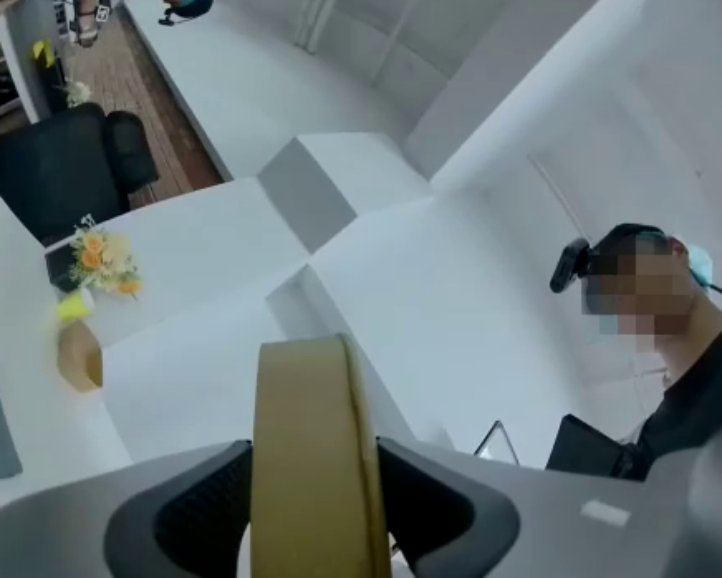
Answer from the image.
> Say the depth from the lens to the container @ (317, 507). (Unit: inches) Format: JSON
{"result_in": 2.5}
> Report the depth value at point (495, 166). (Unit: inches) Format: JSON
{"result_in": 59.9}
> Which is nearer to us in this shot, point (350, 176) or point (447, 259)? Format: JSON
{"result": "point (350, 176)"}
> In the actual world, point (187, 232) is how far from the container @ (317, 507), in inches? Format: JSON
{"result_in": 32.8}
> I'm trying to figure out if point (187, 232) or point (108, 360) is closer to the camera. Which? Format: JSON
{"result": "point (108, 360)"}
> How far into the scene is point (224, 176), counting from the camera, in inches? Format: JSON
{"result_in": 36.9}
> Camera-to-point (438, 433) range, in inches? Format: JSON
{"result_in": 33.2}
